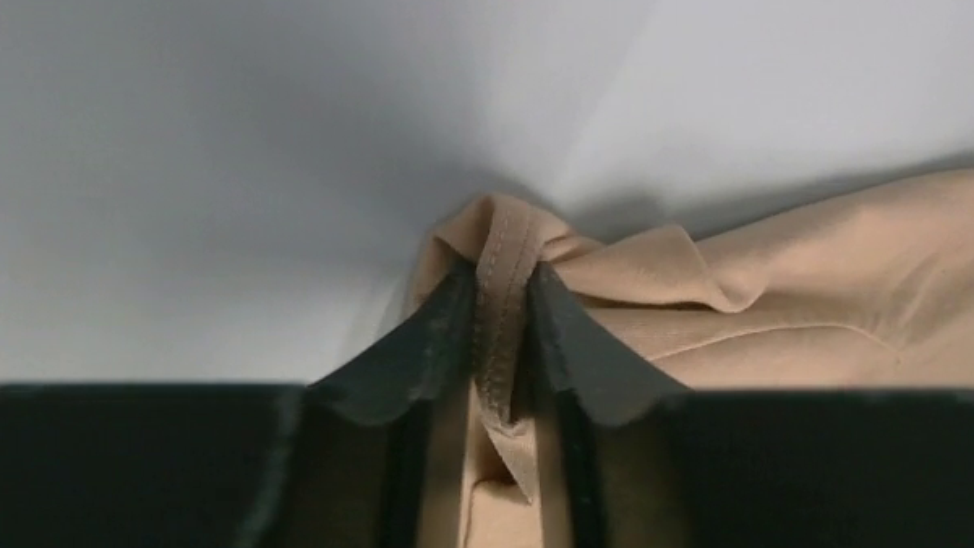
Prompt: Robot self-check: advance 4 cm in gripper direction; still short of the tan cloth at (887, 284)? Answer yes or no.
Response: no

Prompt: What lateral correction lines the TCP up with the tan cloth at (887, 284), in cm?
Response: right: 11.9 cm

